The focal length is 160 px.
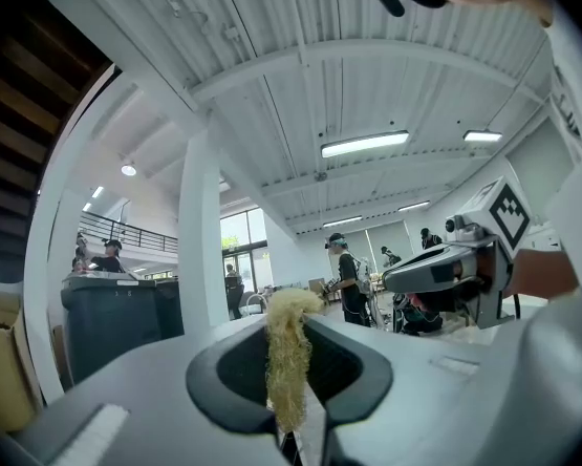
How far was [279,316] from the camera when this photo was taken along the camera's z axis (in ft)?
0.245

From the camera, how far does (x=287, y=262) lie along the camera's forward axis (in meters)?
5.321

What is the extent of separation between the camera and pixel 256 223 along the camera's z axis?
590.1 centimetres

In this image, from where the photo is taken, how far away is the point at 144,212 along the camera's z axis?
429.2cm

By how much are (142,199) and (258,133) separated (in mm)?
5302

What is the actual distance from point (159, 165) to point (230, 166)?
12.353ft

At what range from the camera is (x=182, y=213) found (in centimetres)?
102.0

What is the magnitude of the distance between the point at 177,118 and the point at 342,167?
2.510 meters

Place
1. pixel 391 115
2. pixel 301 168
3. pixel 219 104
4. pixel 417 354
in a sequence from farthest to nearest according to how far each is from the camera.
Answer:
pixel 301 168, pixel 391 115, pixel 219 104, pixel 417 354

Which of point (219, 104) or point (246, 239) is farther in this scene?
point (246, 239)

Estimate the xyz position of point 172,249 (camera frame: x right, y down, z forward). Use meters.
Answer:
(-4.859, 0.637, 5.554)

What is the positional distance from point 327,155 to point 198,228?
167.0 cm

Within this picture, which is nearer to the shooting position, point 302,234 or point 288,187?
point 288,187

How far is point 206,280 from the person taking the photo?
33.92 inches

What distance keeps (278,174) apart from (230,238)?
14.216 ft

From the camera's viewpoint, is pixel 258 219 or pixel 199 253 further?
pixel 258 219

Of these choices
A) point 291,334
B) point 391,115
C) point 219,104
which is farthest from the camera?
point 391,115

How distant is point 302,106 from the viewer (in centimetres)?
148.0

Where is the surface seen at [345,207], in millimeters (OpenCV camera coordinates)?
(1557, -741, 4376)

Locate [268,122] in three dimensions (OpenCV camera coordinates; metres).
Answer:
(-0.247, -1.278, 1.610)

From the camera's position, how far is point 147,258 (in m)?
4.363

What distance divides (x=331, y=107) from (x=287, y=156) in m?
0.931

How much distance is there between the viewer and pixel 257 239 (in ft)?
18.888
